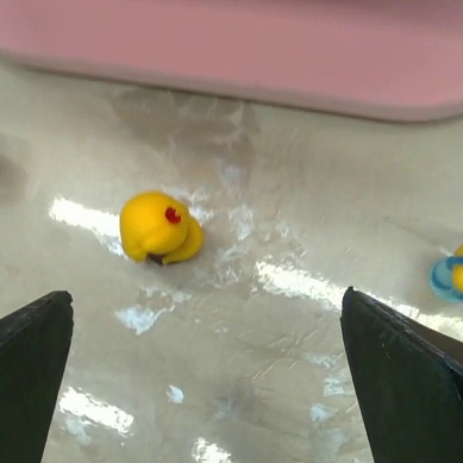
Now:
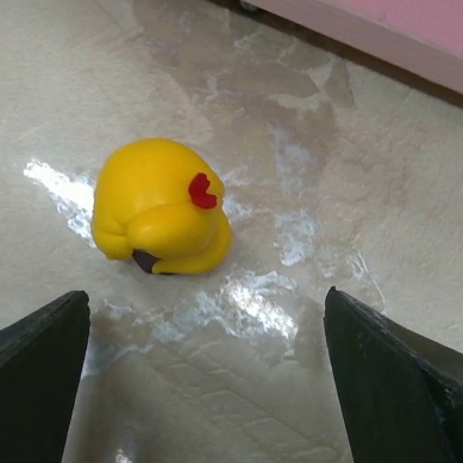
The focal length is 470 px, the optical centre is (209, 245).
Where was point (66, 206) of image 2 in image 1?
[104, 239]
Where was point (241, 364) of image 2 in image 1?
[227, 303]
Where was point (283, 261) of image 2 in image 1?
[238, 237]
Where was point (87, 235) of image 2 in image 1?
[121, 252]
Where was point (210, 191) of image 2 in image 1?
[176, 214]
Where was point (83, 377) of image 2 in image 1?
[140, 334]
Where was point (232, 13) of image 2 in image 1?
[173, 92]
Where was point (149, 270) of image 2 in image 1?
[161, 263]
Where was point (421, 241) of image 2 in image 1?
[318, 203]
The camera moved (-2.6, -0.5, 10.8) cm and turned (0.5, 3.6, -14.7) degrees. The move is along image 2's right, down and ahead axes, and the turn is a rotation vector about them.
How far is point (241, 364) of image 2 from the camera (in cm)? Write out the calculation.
Match in image 1: (227, 303)
Lens distortion: small
With the camera's turn undone = (227, 303) rotated by (-0.5, -3.6, 14.7) degrees = (182, 306)
Parallax in x = 182 − 241 = -59 px
Pixels from centre = 182 − 209 = -27 px
Depth = (focal length × move right − pixels from centre × move ahead) / parallax = (470 × (-2.6) − (-27) × 10.8) / (-59) = (-1222 − (-291.6)) / (-59) = -930.4 / (-59) = 15.8 cm
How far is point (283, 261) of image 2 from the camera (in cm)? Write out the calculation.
Match in image 1: (238, 237)
Lens distortion: small
With the camera's turn undone = (238, 237) rotated by (-0.5, -3.6, 14.7) degrees = (209, 245)
Parallax in x = 209 − 283 = -74 px
Pixels from centre = 209 − 209 = 0 px
Depth = (focal length × move right − pixels from centre × move ahead) / parallax = (470 × (-2.6) − 0 × 10.8) / (-74) = (-1222 − 0) / (-74) = -1222 / (-74) = 16.5 cm
